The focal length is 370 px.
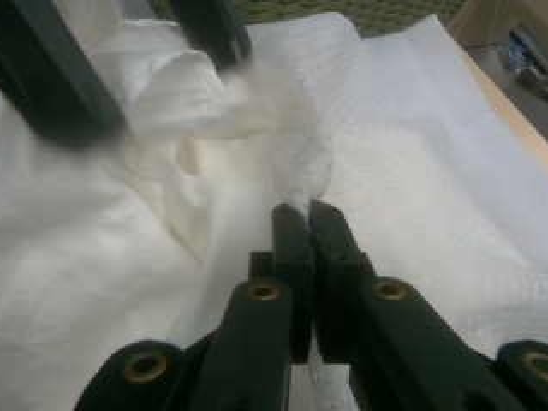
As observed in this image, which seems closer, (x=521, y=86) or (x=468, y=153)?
(x=468, y=153)

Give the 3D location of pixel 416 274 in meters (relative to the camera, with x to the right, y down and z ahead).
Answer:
(0.103, 0.050, 0.269)

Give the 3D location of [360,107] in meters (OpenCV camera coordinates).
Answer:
(0.080, -0.092, 0.347)

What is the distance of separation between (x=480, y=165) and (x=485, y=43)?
168.0cm

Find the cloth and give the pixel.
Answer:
(303, 161)

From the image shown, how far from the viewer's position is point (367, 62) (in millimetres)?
382

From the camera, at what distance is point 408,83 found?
0.387 metres

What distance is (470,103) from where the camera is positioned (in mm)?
399

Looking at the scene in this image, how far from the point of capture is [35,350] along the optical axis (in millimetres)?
162

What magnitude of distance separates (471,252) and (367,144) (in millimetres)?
122

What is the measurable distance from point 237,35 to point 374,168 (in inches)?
7.88

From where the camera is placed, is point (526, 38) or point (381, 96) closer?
point (381, 96)

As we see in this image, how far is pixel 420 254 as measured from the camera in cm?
28.1

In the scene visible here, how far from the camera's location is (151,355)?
56mm

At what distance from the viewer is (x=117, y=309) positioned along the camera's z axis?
179 mm

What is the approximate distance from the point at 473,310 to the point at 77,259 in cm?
26.1

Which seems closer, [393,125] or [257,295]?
[257,295]

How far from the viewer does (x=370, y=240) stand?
26.9 cm
